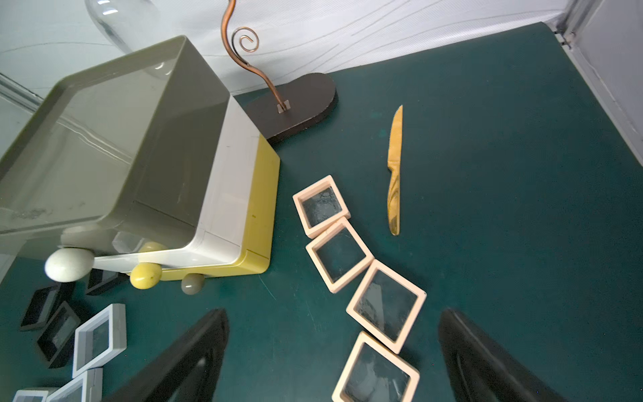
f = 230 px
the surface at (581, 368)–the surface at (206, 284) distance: 46.3 centimetres
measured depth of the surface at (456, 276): 27.9 centimetres
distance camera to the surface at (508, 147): 33.1 centimetres
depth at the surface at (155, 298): 37.0 centimetres
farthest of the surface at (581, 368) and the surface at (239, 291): the surface at (239, 291)
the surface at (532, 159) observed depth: 31.4 centimetres
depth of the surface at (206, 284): 35.8 centimetres
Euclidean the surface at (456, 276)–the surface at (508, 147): 19.9 centimetres
